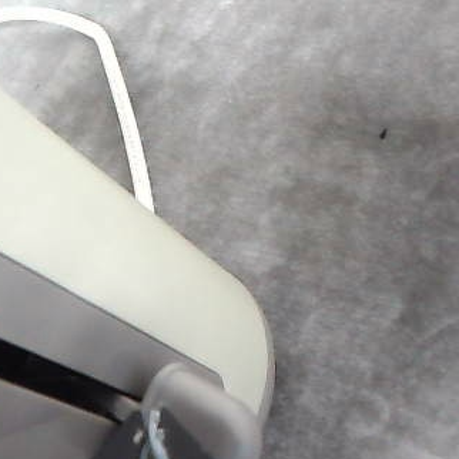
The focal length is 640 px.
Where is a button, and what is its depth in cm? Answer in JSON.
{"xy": [200, 411], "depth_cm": 13.8}
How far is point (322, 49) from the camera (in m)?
0.246
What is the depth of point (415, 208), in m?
0.201
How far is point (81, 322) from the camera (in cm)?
12.4
